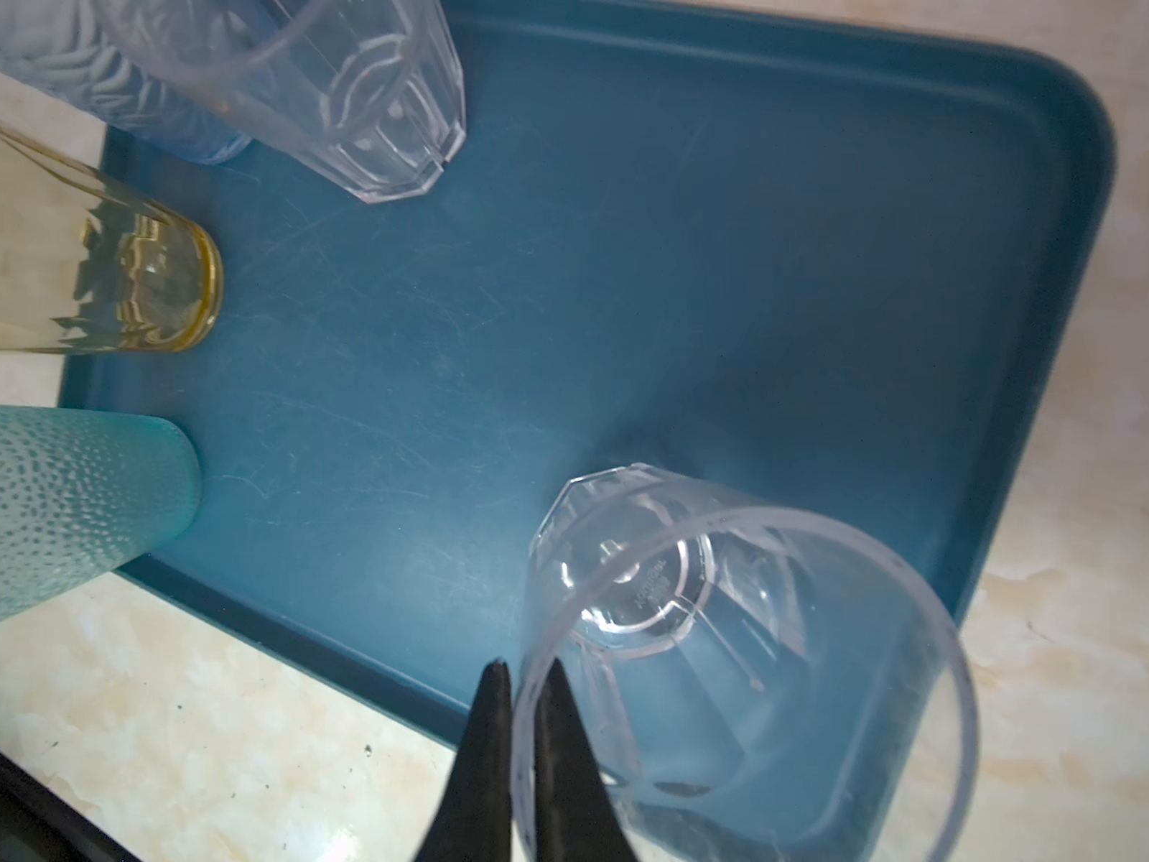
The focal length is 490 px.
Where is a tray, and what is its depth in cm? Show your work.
Position in the image: (736, 258)
Edge pixels: (214, 330), (1027, 430)
Size in pixels = √((1027 - 214)² + (430 - 330)²) = 819 px
Real size ≈ 30.7 cm
Distance from the camera = focal length · real size / size in pixels = 490 · 30.7 / 819 = 18.4 cm
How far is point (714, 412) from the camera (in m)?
0.174
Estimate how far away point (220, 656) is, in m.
0.236
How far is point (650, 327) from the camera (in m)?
0.178
